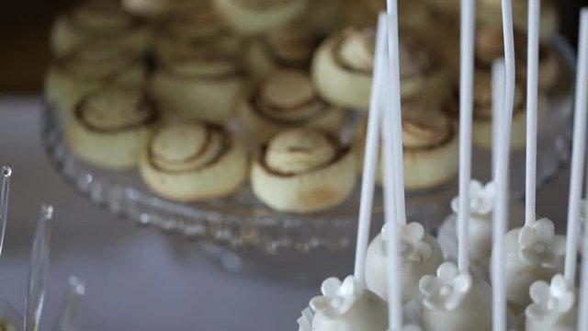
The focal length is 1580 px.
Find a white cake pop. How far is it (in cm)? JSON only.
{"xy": [531, 259], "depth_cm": 68.4}
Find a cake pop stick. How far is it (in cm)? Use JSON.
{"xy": [370, 154], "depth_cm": 62.6}
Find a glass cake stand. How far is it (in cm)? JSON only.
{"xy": [295, 233], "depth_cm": 87.6}
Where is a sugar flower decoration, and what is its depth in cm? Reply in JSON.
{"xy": [337, 296], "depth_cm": 66.6}
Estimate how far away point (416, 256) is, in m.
0.686
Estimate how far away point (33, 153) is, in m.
1.053
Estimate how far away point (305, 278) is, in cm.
93.8
